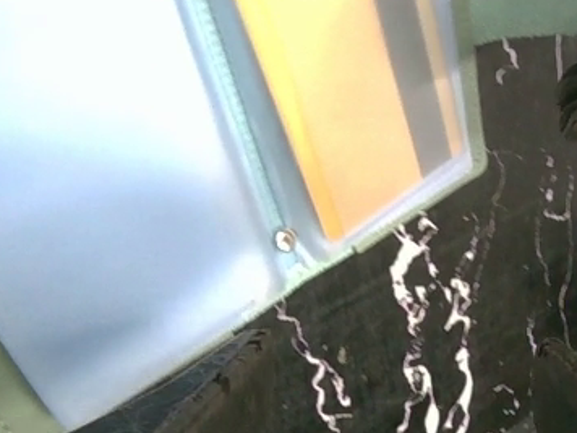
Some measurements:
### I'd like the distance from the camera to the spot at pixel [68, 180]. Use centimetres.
15.2 centimetres

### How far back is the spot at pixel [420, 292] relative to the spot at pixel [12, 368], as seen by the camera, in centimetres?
7.4 centimetres

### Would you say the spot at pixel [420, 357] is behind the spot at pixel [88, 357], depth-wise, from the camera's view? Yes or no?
yes

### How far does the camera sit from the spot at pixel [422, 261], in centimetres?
22.8 centimetres

